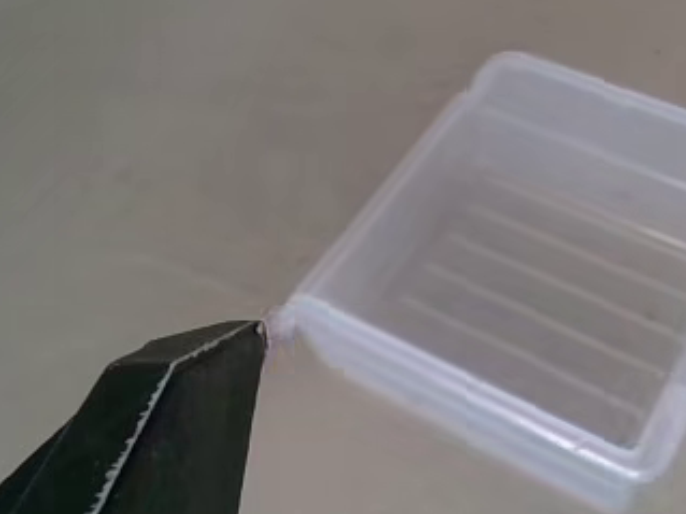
Q: what depth is pixel x=407, y=403 at
A: 0.23 meters
Q: quick check: pixel x=263, y=153 or pixel x=136, y=472 closer to cam?
A: Pixel x=136, y=472
Q: Using depth, how far is pixel x=263, y=153 from pixel x=611, y=325?
A: 0.13 meters
